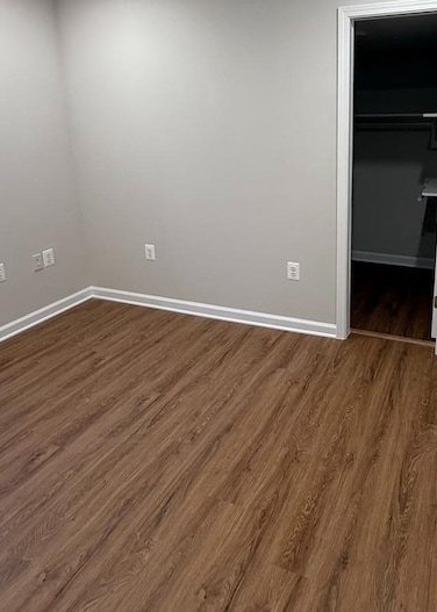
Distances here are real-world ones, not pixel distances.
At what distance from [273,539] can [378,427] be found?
2.93 feet

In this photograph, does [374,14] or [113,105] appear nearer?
[374,14]

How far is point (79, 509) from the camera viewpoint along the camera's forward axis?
2.19 metres

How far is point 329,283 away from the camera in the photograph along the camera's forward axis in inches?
137

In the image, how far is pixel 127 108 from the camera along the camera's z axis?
3.79 meters

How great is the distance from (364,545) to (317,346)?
1.67 m

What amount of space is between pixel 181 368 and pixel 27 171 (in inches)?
76.1

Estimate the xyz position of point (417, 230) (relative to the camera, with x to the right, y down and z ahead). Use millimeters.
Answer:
(2050, -784, 4981)

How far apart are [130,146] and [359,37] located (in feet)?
6.98

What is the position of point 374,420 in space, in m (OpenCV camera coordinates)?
(0.82, 0.59, 2.63)

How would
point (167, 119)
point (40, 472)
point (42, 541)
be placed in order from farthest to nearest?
point (167, 119) > point (40, 472) > point (42, 541)

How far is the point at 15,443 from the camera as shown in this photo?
266cm

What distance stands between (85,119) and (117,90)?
1.33 feet

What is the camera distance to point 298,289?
3.61m

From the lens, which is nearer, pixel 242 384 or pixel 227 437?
pixel 227 437

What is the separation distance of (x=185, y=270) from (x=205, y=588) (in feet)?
8.45

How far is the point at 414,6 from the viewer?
2666mm

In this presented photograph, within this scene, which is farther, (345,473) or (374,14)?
(374,14)

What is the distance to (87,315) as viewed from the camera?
13.8ft

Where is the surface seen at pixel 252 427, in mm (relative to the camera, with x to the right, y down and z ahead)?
(183, 624, 2645)

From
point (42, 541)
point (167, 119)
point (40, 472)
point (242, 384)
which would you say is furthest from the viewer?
point (167, 119)

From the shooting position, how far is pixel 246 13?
3127 mm

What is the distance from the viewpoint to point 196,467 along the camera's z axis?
7.83ft
